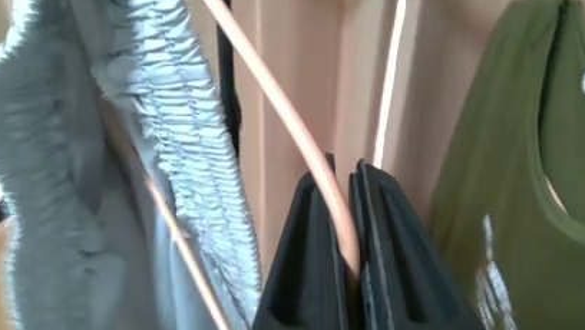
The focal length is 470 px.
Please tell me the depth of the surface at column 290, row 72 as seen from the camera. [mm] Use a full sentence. The surface at column 290, row 72 lies at roughly 633 millimetres from the camera.
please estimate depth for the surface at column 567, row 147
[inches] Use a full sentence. The surface at column 567, row 147 is at a depth of 13.2 inches.
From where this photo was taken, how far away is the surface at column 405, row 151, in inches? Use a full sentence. The camera is separated from the surface at column 405, row 151 by 24.3 inches.
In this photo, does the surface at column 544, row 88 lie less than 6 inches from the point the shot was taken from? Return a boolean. false
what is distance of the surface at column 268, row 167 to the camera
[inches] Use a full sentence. Looking through the camera, the surface at column 268, row 167 is about 29.8 inches away.
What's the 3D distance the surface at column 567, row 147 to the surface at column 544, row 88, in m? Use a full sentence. Between the surface at column 567, row 147 and the surface at column 544, row 88, the distance is 0.057 metres.
